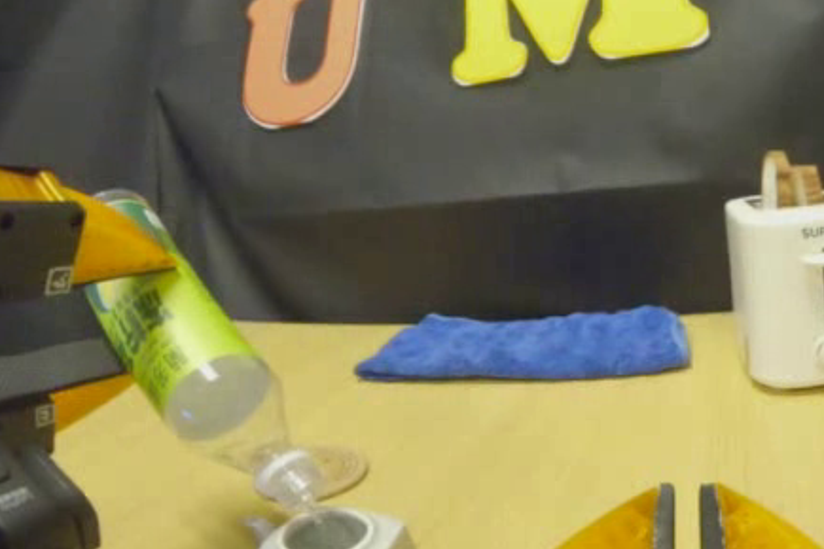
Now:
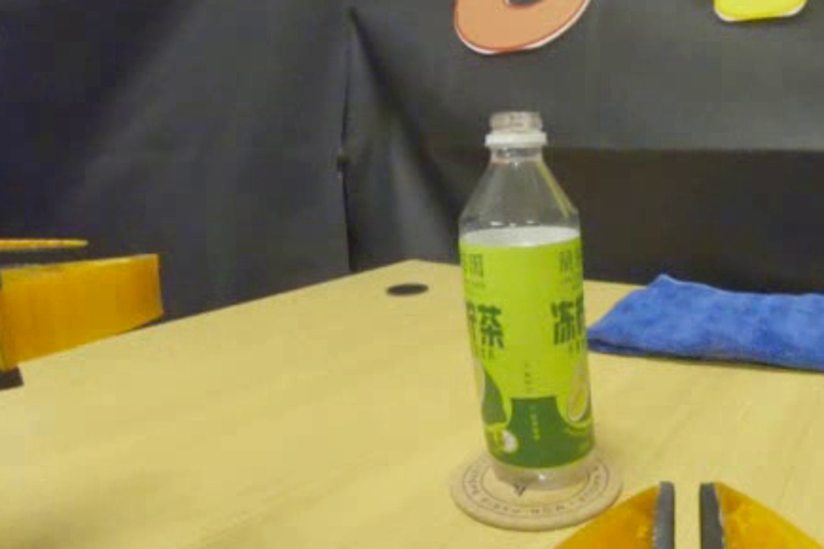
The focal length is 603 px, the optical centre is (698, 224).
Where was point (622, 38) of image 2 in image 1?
[379, 106]
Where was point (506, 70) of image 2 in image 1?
[288, 143]
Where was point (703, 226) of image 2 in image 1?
[457, 267]
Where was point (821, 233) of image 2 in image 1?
[552, 264]
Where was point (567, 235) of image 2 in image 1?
moved
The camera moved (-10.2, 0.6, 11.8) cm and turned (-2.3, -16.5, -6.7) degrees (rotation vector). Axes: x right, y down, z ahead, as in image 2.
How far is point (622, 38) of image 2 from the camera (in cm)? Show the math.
In image 1: (379, 106)
Lens distortion: too large to triangulate
Estimated depth ≈ 72.7 cm
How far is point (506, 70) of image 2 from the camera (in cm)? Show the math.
In image 1: (288, 143)
Lens distortion: too large to triangulate
Estimated depth ≈ 80.2 cm
